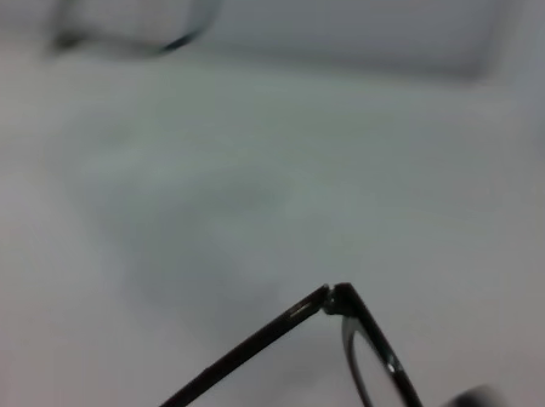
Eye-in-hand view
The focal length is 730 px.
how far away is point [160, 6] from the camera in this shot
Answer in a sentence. Point [160, 6] has a depth from the camera of 707 mm.
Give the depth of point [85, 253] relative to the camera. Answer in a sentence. In camera coordinates, point [85, 253] has a depth of 448 mm.
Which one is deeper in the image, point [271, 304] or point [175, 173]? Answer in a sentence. Ranking point [175, 173] and point [271, 304] by depth, the farther comes out as point [175, 173].
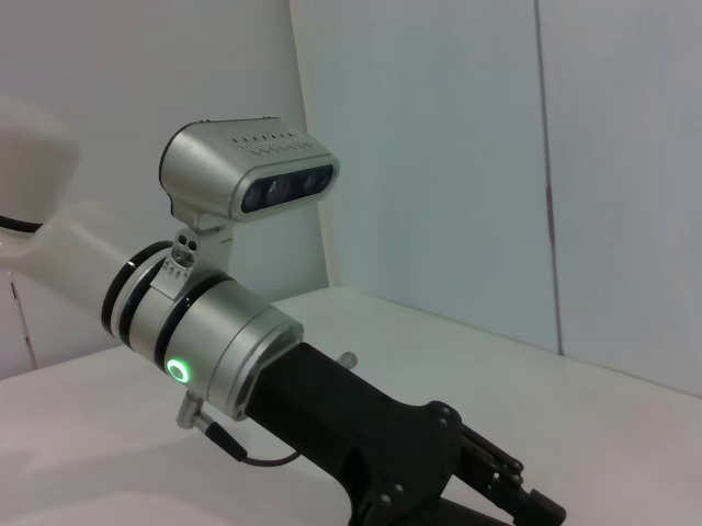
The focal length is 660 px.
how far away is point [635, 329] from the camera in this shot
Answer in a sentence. Point [635, 329] has a depth from the camera of 509 mm.
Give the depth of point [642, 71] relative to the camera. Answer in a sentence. In camera coordinates, point [642, 71] has a depth of 461 mm.
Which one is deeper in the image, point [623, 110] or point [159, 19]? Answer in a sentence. Ranking point [159, 19] and point [623, 110] by depth, the farther comes out as point [159, 19].
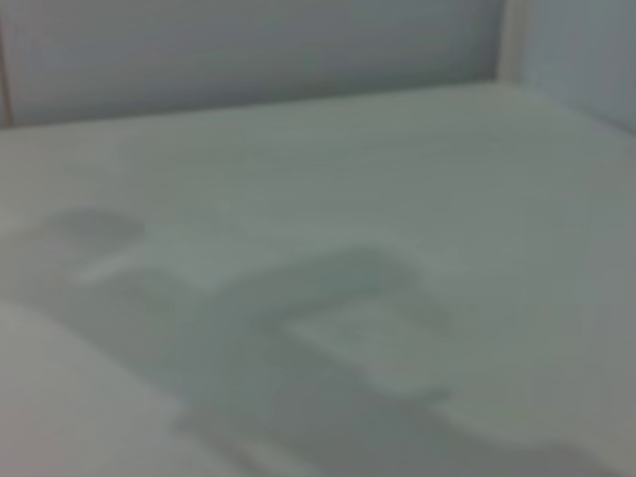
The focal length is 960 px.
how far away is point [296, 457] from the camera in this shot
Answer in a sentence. Point [296, 457] has a depth from the camera of 375 mm.
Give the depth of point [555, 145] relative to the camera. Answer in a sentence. In camera coordinates, point [555, 145] has a depth of 677 mm.
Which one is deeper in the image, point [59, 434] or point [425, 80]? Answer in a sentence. Ranking point [425, 80] and point [59, 434] by depth, the farther comes out as point [425, 80].
